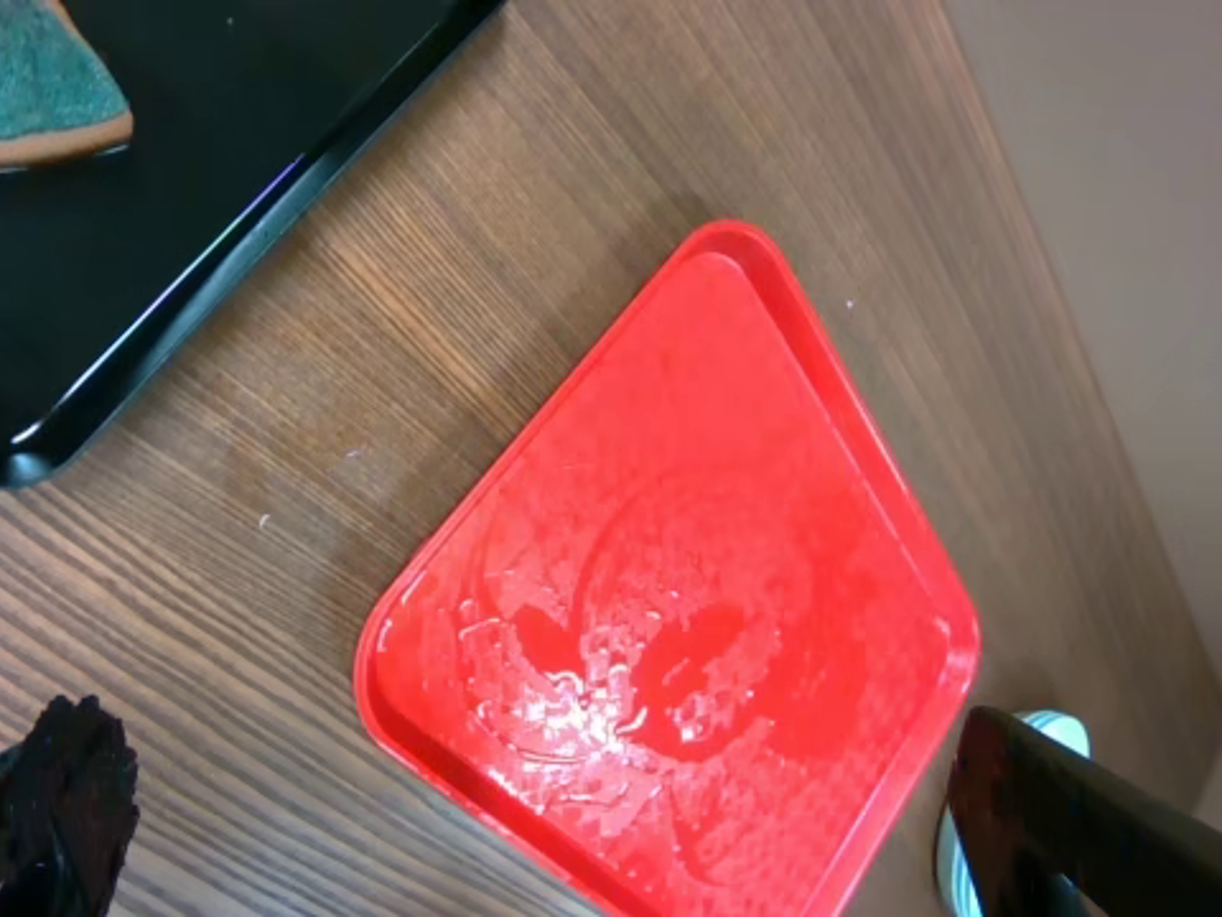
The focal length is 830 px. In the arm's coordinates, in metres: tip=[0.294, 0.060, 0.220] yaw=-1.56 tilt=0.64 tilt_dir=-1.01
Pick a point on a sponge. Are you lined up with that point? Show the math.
Sponge: at (8, 75)
Where the gripper would land if lowered straight down: (185, 472)
Gap right in the picture ≈ -0.046 m
Gap up in the picture ≈ 0.118 m
Picture right, in the arm's axes = (cos(yaw), sin(yaw)) = (cos(-1.56), sin(-1.56)) = (0.011, -1.000)
Picture up, in the arm's axes = (-sin(yaw), cos(yaw)) = (1.000, 0.011)
Move = gap right × picture right + gap up × picture up = -0.046 × (0.011, -1.000) + 0.118 × (1.000, 0.011) = (0.117, 0.047) m
Target = tip + move = (0.294, 0.060) + (0.117, 0.047) = (0.411, 0.107) m
Length of the move = √(0.117² + 0.047²) = 0.126 m
Lined up (within 0.02 m)? 0.126 ≥ 0.02, so no
